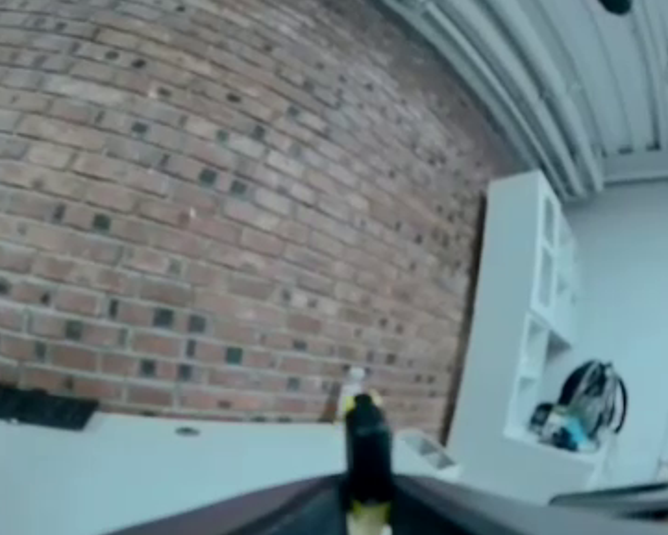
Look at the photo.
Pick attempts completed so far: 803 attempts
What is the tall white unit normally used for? Storing things on shelves
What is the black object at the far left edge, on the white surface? Probably a keyboard
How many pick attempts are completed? 803 pick attempts have been completed so far.
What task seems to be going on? Unclear; perhaps moving above a white table
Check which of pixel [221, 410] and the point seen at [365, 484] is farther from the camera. pixel [221, 410]
